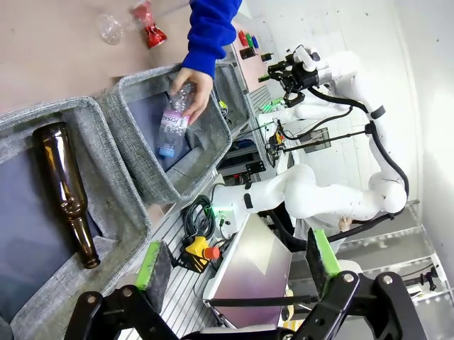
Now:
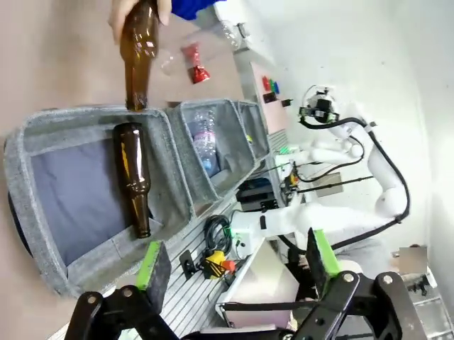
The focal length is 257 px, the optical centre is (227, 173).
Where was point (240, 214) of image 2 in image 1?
[222, 189]
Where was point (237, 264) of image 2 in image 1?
[223, 245]
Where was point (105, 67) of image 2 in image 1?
[20, 54]
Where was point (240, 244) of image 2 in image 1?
[224, 223]
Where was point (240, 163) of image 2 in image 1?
[213, 138]
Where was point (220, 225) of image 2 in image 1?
[200, 206]
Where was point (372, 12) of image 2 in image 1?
out of view
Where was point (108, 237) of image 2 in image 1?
[50, 275]
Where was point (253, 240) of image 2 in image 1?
[238, 218]
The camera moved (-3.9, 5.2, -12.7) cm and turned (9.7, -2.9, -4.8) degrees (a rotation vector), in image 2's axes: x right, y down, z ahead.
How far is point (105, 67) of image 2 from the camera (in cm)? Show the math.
Same point in image 1: (20, 54)
Lens distortion: too large to triangulate
Depth ≈ 41.7 cm
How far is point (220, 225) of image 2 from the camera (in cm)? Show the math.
Same point in image 1: (200, 206)
Lens distortion: small
Without the rotation = (200, 206) rotated by (-9.7, 2.9, 4.8) degrees = (208, 249)
Shift in y = 249 − 225 = 24 px
Pixels from centre = 249 − 173 = 76 px
Depth = (focal length × move down − pixels from centre × move ahead) ÷ shift = (257 × 5.2 − 76 × (-12.7)) ÷ 24 = (1336.4 − (-965.2)) ÷ 24 = 2301.6 ÷ 24 = 95.9 cm
